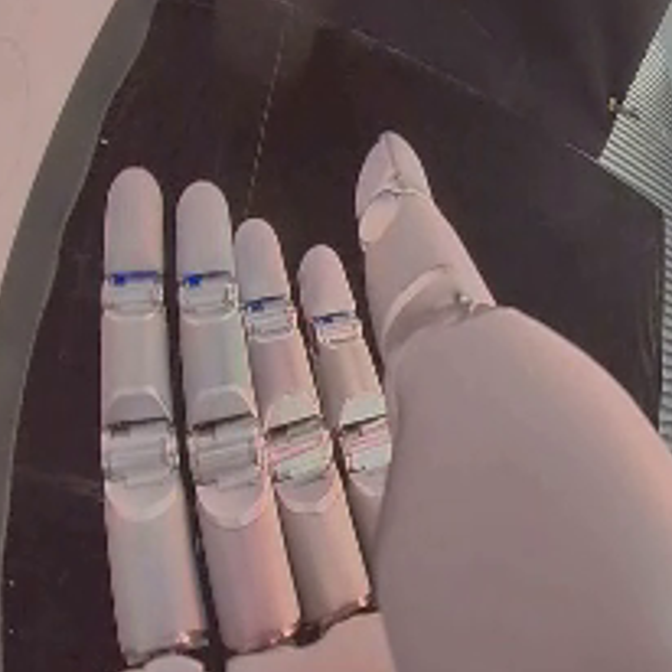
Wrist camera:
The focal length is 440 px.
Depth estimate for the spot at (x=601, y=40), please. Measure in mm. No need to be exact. The camera is 934 millimeters from the spot at (x=601, y=40).
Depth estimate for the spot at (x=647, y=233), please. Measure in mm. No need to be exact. The camera is 1001 millimeters from the spot at (x=647, y=233).
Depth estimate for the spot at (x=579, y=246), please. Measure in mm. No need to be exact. The camera is 921 millimeters from the spot at (x=579, y=246).
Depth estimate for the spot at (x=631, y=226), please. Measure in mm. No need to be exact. The camera is 987 millimeters from the spot at (x=631, y=226).
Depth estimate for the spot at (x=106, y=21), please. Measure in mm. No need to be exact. The camera is 267 millimeters from the spot at (x=106, y=21).
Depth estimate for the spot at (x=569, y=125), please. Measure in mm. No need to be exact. The camera is 1050 millimeters from the spot at (x=569, y=125).
